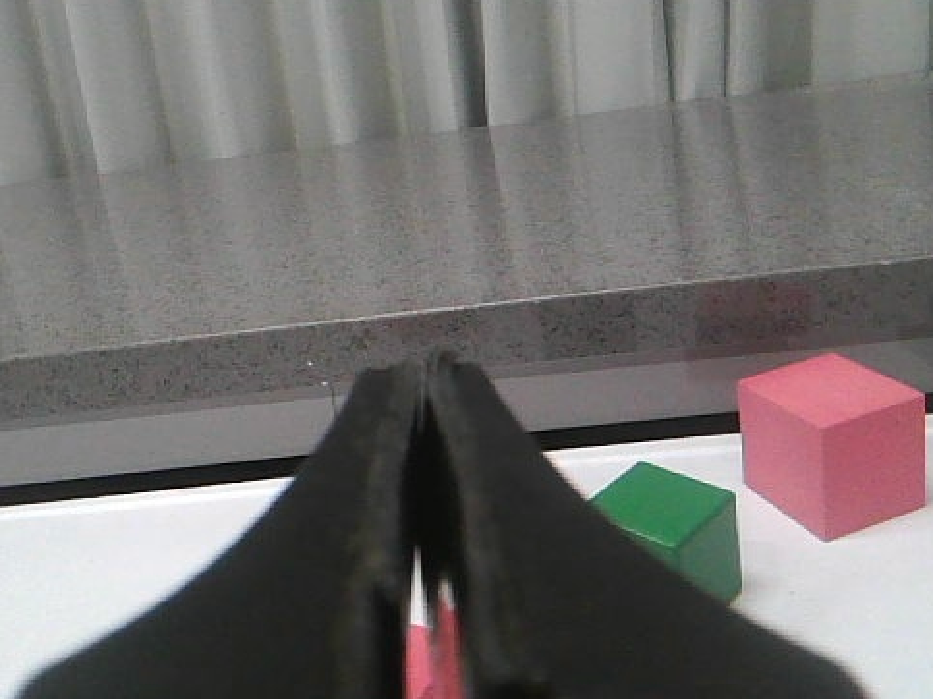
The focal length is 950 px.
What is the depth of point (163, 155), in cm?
115.8
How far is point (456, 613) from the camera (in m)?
0.09
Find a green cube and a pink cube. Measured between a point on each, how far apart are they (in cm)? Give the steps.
Green cube: at (673, 522), depth ≈ 40.1 cm
Pink cube: at (829, 443), depth ≈ 43.8 cm
Difference across the image ≈ 8.5 cm
Depth difference = 43.8 − 40.1 = 3.7 cm
Total distance = √(difference across the image² + depth difference²) = √(8.5² + 3.7²) = 9.3 cm
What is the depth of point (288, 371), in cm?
55.0
